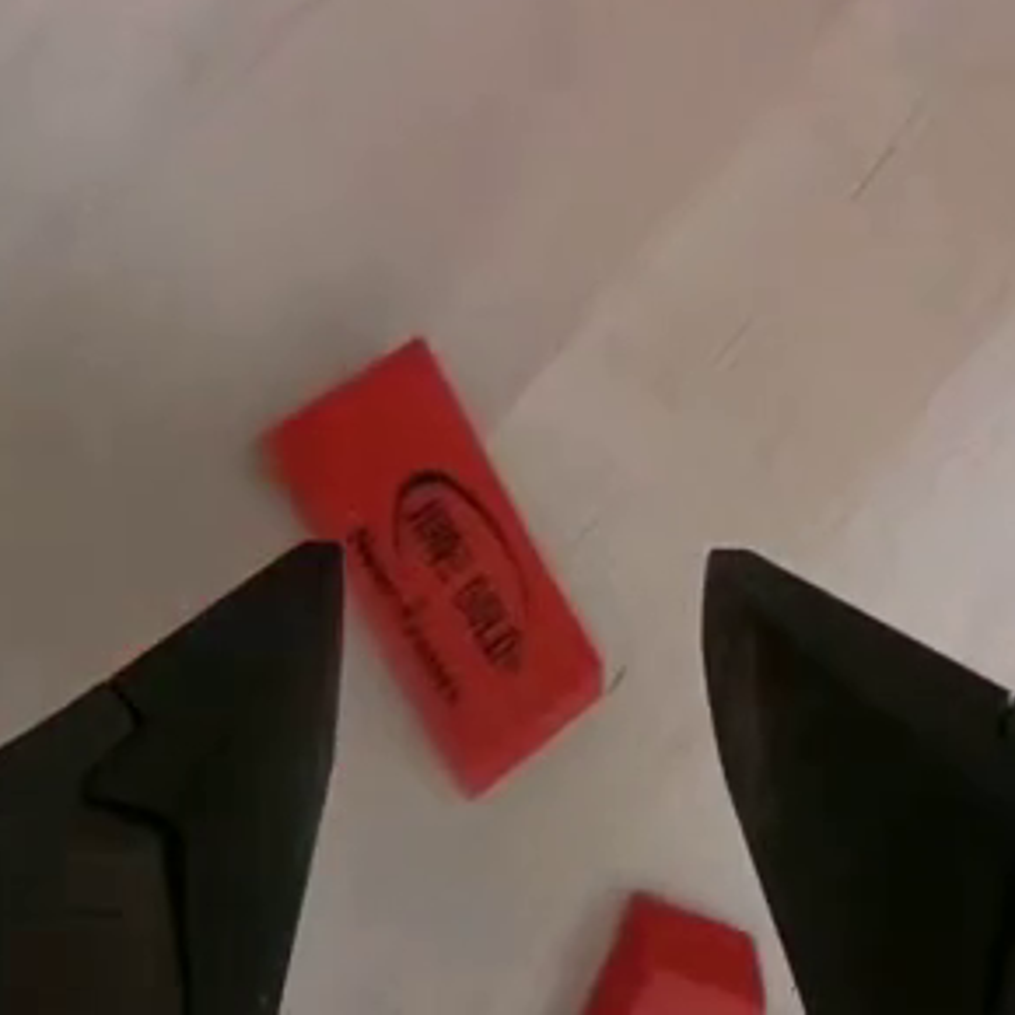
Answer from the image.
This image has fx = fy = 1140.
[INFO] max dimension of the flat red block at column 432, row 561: 5 cm
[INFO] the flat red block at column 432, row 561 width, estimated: 2 cm
